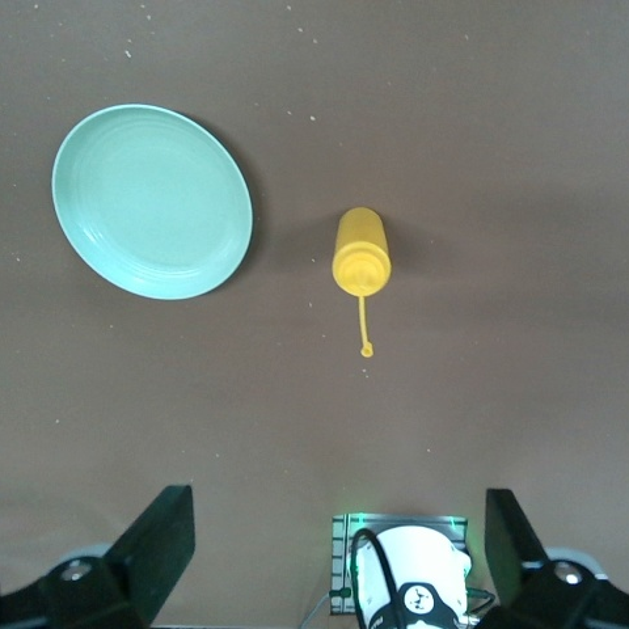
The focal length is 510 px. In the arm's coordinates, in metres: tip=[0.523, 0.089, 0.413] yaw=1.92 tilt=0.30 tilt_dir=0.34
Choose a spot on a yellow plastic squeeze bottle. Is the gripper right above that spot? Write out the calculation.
Yellow plastic squeeze bottle: at (362, 267)
Where the gripper would land: (361, 255)
Error right in the image ≈ 0.001 m
Error up in the image ≈ -0.009 m
Image right, in the arm's axes = (cos(yaw), sin(yaw)) = (cos(1.92), sin(1.92)) = (-0.342, 0.940)
Image up, in the arm's axes = (-sin(yaw), cos(yaw)) = (-0.940, -0.342)
Move = error right × image right + error up × image up = 0.001 × (-0.342, 0.940) + (-0.009) × (-0.940, -0.342) = (0.008, 0.004) m
Target = tip + move = (0.523, 0.089) + (0.008, 0.004) = (0.531, 0.093) m
Length of the move = √(0.008² + 0.004²) = 0.009 m
Lined up (within 0.02 m)? 0.009 < 0.02, so yes
